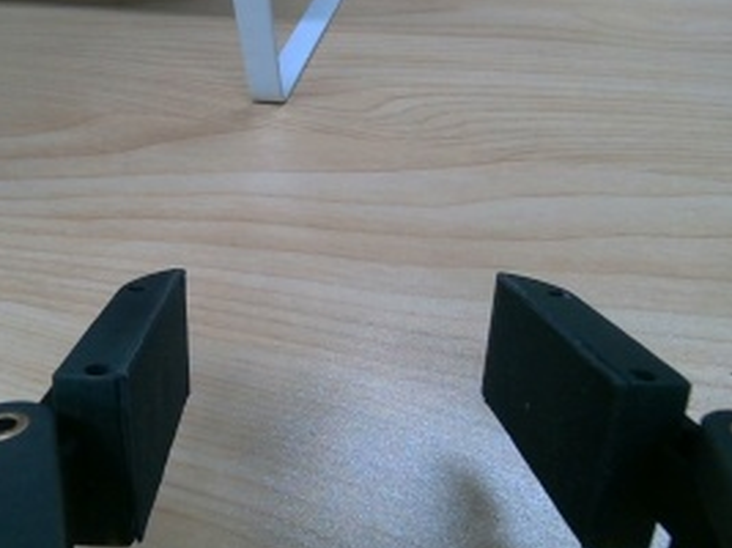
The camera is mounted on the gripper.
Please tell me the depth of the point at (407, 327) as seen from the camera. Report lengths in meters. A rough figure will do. The depth is 0.20 m.
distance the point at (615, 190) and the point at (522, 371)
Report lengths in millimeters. 166 mm
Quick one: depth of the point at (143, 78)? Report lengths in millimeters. Estimated at 300 mm.
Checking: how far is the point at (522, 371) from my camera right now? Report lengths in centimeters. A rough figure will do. About 10 cm from the camera.
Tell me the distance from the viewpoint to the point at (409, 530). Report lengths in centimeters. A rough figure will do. It's about 16 cm away.
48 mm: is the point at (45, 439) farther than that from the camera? yes
